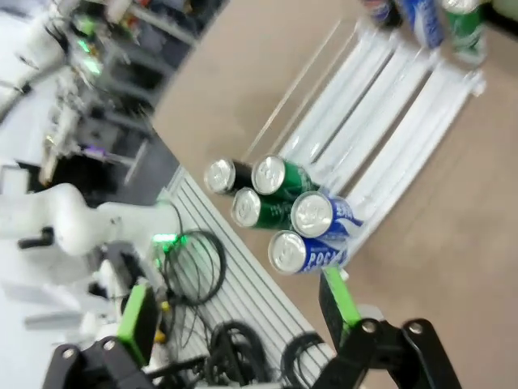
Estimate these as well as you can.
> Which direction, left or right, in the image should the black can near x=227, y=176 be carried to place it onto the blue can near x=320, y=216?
Right.
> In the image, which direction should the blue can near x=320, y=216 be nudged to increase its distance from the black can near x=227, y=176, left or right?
Right.
